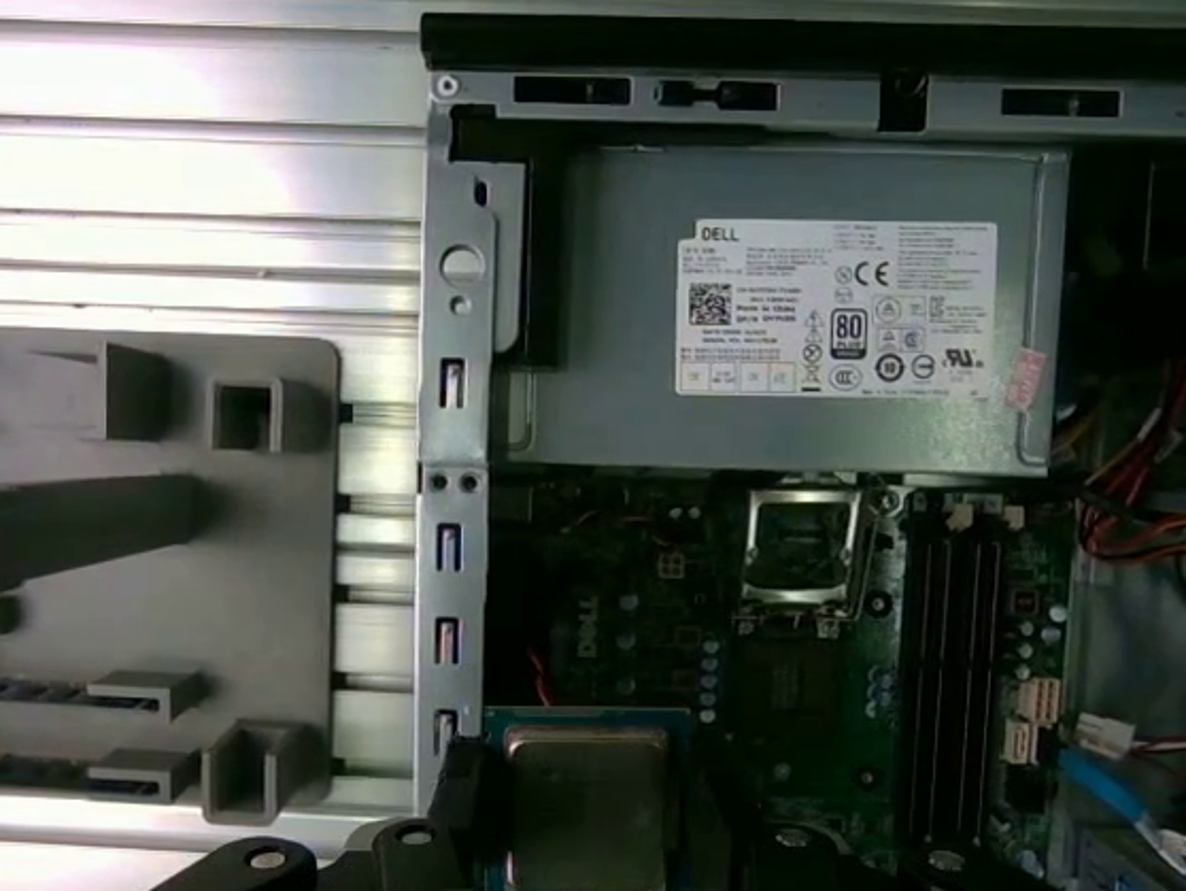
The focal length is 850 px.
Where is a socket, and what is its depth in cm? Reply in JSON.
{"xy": [808, 547], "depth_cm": 35.0}
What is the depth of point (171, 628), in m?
0.37
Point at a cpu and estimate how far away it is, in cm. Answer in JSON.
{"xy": [583, 809], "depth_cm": 15.4}
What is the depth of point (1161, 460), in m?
0.32
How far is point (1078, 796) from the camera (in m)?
0.36
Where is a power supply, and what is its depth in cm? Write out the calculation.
Pixel: (789, 305)
Edge pixels: (564, 300), (1057, 312)
Apparent size = sqrt((1057 - 564)^2 + (312 - 300)^2) = 493 px
Real size: about 12.1 cm
Depth = focal length * real size / apparent size = 850 * 12.1 / 493 = 20.9 cm
